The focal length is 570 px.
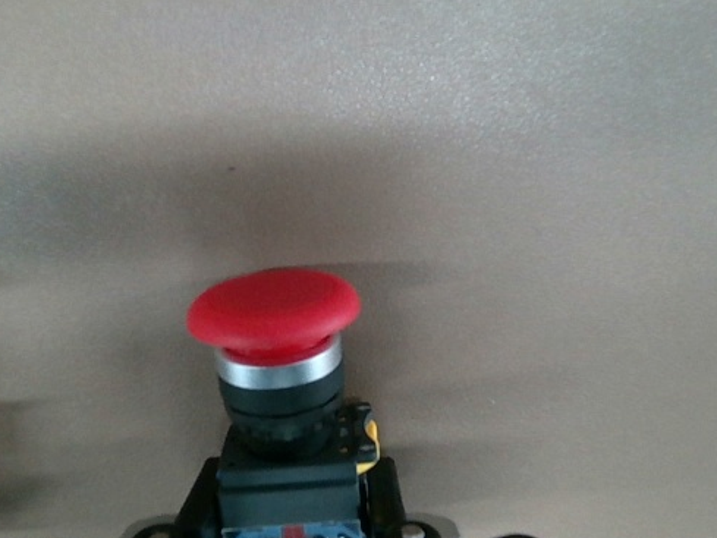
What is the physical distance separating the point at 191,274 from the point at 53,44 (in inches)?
2.48

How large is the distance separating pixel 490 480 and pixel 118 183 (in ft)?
0.429

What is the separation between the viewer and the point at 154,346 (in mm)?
149

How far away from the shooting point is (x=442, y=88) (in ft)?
0.454

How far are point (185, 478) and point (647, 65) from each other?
163 millimetres

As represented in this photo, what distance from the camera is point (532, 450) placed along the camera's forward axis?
0.535ft

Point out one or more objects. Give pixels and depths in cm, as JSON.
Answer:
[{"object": "red button", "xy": [274, 317], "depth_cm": 12.4}]

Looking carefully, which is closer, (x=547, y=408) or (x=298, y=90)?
(x=298, y=90)

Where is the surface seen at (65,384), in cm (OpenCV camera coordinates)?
(-8.0, 3.2, 15.0)

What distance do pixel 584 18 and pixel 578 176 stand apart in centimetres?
3.7

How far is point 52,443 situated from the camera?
154 millimetres

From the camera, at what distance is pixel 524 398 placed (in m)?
0.159

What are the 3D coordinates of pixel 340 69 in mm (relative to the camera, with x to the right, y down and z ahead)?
(-4, -47, 136)

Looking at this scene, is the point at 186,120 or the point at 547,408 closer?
the point at 186,120

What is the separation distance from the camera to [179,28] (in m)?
0.131

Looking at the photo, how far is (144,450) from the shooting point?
15.6 cm

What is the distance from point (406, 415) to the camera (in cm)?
15.8
